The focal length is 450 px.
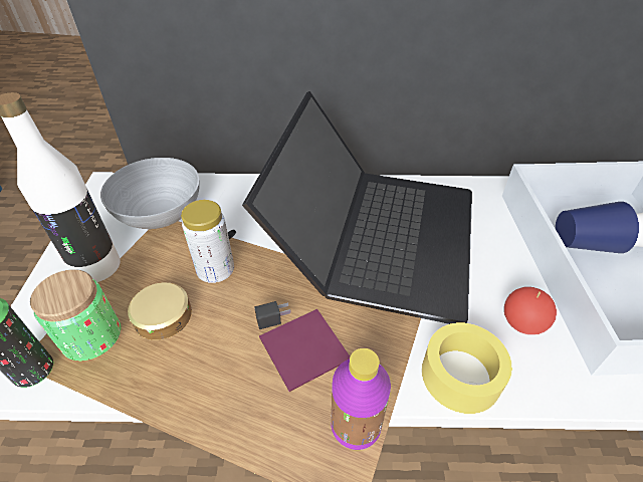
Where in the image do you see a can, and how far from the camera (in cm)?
[160,310], 64.6 cm

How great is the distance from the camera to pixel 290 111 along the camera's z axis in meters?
1.013

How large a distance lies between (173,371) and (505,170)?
89.9cm

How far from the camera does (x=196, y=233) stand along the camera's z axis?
0.645 meters

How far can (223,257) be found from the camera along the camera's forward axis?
0.694m

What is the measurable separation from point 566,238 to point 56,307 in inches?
29.95

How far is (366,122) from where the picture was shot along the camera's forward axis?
3.373ft

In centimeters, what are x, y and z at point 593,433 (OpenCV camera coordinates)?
(75.5, 53.4, 125.4)

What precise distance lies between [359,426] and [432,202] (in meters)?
0.478

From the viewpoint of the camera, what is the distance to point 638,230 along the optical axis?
0.708 metres

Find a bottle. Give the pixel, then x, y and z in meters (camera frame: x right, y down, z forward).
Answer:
[58,196], at (-0.353, -0.060, 0.606)

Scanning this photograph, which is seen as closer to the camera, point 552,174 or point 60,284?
point 60,284

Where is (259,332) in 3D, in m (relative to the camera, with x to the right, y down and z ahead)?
(-0.090, 0.135, 0.661)

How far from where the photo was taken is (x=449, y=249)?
762 millimetres

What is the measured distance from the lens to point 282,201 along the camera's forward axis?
66.5 centimetres

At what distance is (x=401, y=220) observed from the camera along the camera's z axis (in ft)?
2.662

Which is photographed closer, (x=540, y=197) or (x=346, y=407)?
(x=346, y=407)

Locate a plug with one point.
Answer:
(269, 314)

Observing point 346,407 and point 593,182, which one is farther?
point 593,182

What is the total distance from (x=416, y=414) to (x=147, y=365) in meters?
0.369
